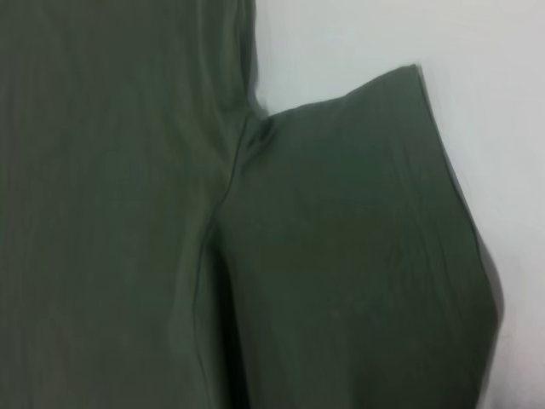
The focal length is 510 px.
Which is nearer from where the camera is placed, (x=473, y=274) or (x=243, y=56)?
(x=473, y=274)

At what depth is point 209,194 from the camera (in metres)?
0.28

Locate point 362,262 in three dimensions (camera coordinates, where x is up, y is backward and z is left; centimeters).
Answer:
(-2.5, -22.5, -3.7)

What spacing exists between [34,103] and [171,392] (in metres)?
0.26

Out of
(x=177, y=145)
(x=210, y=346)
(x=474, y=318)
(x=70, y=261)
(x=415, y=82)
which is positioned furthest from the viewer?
(x=70, y=261)

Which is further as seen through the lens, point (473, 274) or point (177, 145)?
point (177, 145)

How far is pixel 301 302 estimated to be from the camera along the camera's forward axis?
0.24 m

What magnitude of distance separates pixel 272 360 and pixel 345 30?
6.43 inches

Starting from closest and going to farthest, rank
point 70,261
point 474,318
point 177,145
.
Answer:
1. point 474,318
2. point 177,145
3. point 70,261

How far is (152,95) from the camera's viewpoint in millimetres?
325

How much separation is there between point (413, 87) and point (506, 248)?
0.258 feet

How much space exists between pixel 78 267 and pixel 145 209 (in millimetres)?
69

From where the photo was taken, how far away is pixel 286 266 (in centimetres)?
24.8

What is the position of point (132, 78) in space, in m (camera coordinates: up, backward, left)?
(0.083, -0.339, 0.095)

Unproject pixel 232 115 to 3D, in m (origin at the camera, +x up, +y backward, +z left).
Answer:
(0.049, -0.281, 0.024)

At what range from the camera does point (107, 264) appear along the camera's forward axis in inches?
12.77

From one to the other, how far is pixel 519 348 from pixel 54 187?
313mm

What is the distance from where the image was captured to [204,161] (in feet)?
0.95

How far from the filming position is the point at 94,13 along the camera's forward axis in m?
0.37

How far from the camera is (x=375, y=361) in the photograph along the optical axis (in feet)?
0.71

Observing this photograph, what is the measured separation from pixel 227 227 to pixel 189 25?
13.1 centimetres

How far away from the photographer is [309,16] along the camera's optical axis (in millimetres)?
268

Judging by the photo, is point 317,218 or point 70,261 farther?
point 70,261
